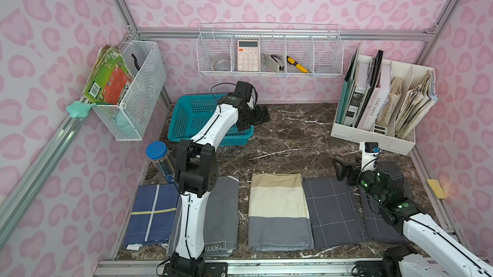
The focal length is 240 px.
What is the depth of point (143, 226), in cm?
84.1
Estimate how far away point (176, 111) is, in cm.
106.2
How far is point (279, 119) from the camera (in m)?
1.17
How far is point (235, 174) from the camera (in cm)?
97.8
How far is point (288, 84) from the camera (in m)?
1.19
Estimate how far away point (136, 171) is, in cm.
100.7
